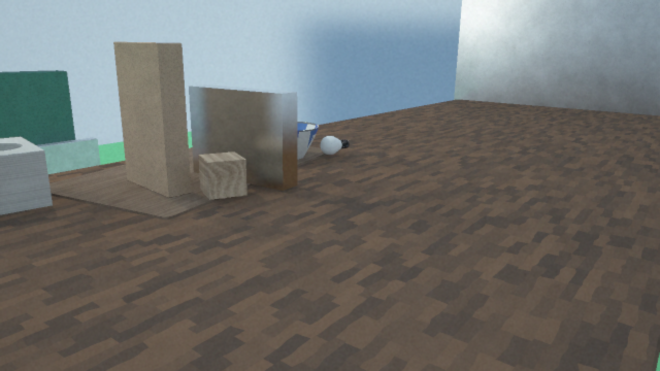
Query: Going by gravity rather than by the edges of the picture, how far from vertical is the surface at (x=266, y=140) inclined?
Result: roughly 0 deg
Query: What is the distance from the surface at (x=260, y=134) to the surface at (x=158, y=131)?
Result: roughly 11 cm
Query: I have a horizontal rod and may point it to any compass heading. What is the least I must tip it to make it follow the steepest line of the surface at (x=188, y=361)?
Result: roughly 0 deg
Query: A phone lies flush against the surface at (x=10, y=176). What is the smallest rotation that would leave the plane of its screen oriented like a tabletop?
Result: roughly 90 deg
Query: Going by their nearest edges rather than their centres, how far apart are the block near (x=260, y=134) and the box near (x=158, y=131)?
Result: roughly 5 cm
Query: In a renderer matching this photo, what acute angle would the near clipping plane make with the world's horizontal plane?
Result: roughly 74 deg
